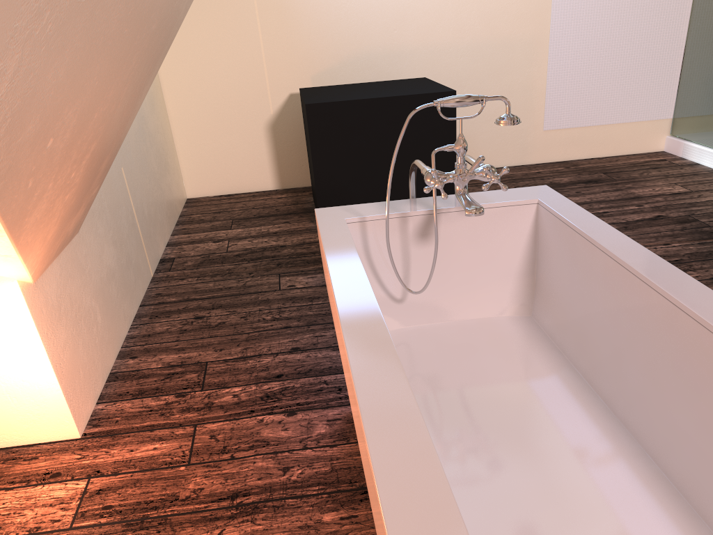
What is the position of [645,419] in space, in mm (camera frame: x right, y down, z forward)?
(673, 297, 1440)

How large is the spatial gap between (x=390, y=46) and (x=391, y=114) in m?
1.16

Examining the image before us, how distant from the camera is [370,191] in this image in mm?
3774

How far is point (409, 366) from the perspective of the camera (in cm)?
181

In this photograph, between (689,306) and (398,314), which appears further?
(398,314)

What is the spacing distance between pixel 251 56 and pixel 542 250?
10.3 ft

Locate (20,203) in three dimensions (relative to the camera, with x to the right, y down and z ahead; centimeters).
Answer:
(-63, -17, 115)

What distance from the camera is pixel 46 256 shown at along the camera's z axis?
6.13ft

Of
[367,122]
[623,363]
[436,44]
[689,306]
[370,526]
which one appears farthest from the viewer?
[436,44]

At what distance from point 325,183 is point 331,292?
7.32 feet

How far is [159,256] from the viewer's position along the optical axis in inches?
141

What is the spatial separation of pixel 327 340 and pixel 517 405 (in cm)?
112

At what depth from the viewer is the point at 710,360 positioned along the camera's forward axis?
3.95 ft

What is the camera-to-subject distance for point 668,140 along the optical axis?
5.01m

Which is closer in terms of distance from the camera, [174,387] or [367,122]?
[174,387]

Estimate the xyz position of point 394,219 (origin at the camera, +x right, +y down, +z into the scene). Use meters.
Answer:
(0.12, -0.23, 1.95)

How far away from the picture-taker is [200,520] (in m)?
1.74

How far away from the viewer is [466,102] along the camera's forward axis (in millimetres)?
1655

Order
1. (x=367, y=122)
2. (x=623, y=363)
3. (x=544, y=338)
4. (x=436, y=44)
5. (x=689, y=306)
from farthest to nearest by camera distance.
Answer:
(x=436, y=44) → (x=367, y=122) → (x=544, y=338) → (x=623, y=363) → (x=689, y=306)

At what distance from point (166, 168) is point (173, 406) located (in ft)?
7.73

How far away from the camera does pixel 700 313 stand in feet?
4.03

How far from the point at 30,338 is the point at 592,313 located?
5.44ft
